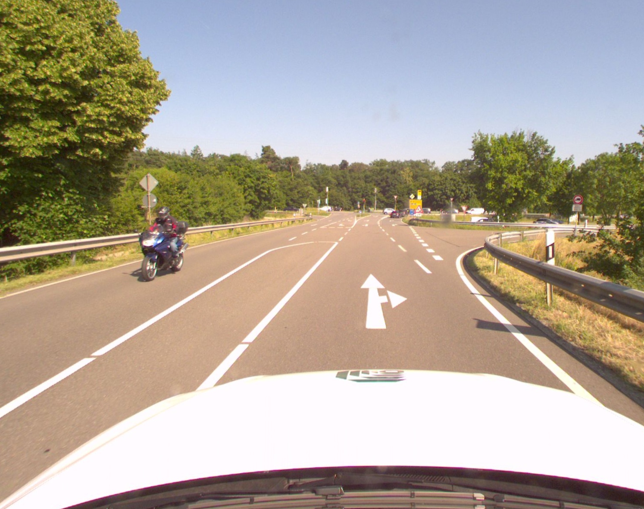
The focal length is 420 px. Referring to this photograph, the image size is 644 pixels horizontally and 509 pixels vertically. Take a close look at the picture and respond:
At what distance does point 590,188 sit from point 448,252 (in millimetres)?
38015

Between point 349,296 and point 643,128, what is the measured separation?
938cm

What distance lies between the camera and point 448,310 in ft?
21.1

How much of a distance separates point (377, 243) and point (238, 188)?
39733 millimetres

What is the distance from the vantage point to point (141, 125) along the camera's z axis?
14478mm

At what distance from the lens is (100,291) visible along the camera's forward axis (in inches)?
354

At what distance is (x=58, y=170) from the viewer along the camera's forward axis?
14.3m

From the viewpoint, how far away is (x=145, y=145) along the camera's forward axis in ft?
54.2

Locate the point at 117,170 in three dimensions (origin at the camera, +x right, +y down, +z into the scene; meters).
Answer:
(-8.60, -3.58, 18.61)

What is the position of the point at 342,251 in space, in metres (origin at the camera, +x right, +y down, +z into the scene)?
(0.92, -0.12, 16.53)

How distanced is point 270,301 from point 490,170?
3576 cm

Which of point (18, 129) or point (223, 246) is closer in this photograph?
point (18, 129)

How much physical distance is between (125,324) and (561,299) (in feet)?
25.5

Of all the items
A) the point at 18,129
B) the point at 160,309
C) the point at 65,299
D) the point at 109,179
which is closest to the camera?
the point at 160,309

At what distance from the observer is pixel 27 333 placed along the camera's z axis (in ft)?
19.5

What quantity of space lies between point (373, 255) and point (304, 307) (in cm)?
824

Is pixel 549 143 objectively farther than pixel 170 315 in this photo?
Yes

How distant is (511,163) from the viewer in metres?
36.6

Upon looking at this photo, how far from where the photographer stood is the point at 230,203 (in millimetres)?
53284

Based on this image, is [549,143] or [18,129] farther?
[549,143]

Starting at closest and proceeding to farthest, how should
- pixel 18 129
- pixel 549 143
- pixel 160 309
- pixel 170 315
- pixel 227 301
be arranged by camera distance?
pixel 170 315, pixel 160 309, pixel 227 301, pixel 18 129, pixel 549 143

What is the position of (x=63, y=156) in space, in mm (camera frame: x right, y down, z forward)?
(-8437, -3241, 14550)

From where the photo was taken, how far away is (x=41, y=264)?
14525 mm
